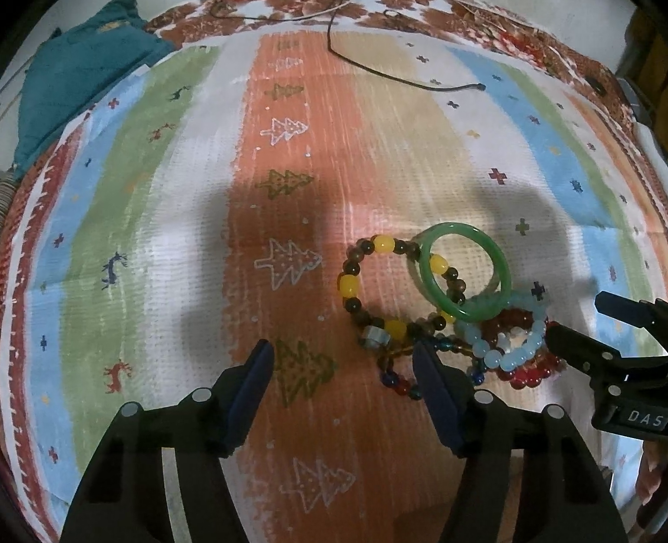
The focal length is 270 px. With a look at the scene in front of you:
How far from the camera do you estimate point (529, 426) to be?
5.3 centimetres

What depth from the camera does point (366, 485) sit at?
11.7 centimetres

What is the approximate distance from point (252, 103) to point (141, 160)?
12.6 centimetres

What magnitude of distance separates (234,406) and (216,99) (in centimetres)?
29.6

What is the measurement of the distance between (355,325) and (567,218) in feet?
0.799

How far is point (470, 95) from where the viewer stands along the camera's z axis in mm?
253

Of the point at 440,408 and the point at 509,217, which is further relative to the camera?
the point at 509,217

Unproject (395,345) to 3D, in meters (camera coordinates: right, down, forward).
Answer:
(0.037, 0.044, 0.151)

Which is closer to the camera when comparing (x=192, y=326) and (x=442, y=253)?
(x=192, y=326)

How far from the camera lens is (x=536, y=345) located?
13.6cm

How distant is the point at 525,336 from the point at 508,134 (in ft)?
0.756

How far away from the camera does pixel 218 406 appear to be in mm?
69

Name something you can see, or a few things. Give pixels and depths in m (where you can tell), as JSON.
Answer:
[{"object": "pale blue bead bracelet", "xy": [507, 361]}, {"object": "black cable", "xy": [383, 74]}, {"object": "striped cloth", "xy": [382, 157], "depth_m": 0.203}, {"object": "teal folded cloth", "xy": [79, 79]}, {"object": "brown-and-yellow bead bracelet", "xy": [349, 287]}, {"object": "green jade bangle", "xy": [504, 272]}]

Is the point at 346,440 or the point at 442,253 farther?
the point at 442,253

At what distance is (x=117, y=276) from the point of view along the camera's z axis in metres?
0.155

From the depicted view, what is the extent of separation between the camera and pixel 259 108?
0.220 meters

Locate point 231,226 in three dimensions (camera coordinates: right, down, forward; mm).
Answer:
(-71, -31, 172)

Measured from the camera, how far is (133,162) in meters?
0.198
